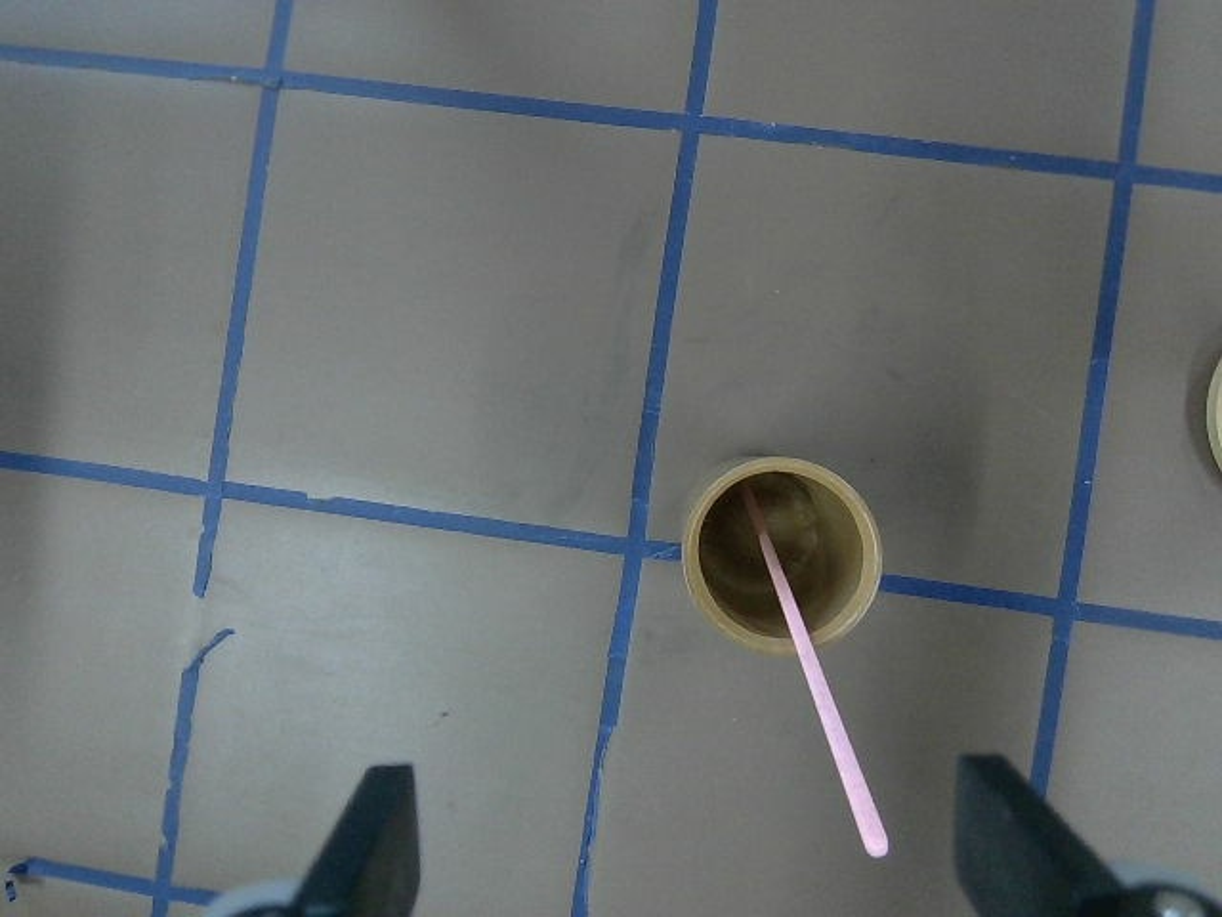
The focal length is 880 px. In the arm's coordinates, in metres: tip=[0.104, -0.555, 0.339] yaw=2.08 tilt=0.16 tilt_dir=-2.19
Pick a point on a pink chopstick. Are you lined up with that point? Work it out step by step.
Pink chopstick: pixel (863, 807)
Spot straight below the gripper: (680, 592)
Offset right in the image ≈ 0.059 m
Offset up in the image ≈ -0.052 m
Image right, in the arm's axes = (cos(yaw), sin(yaw)) = (cos(2.08), sin(2.08)) = (-0.487, 0.873)
Image up, in the arm's axes = (-sin(yaw), cos(yaw)) = (-0.873, -0.487)
Move = offset right · image right + offset up · image up = 0.059 · (-0.487, 0.873) + (-0.052) · (-0.873, -0.487) = (0.017, 0.077) m
New position = tip + move = (0.104, -0.555) + (0.017, 0.077) = (0.121, -0.478) m
Distance to move = √(0.017² + 0.077²) = 0.079 m
Lined up (within 0.02 m)? 0.079 ≥ 0.02, so no
